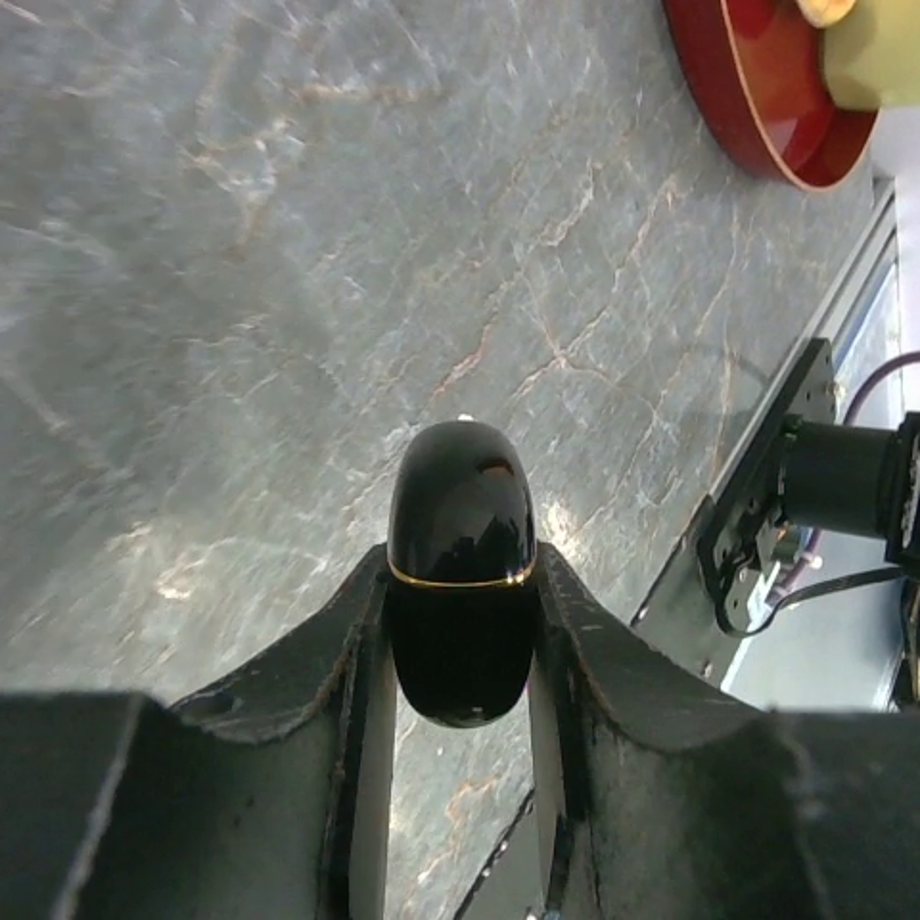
the pale yellow cup seen at 896,52 is the destination; in depth from the camera, the black earbud seen at 460,535 goes farther
the black earbud seen at 460,535 is the destination; in depth from the camera, the orange bowl seen at 767,142 goes closer
The orange bowl seen at 767,142 is the target; the vertical direction the black earbud seen at 460,535 needs to travel in the image is up.
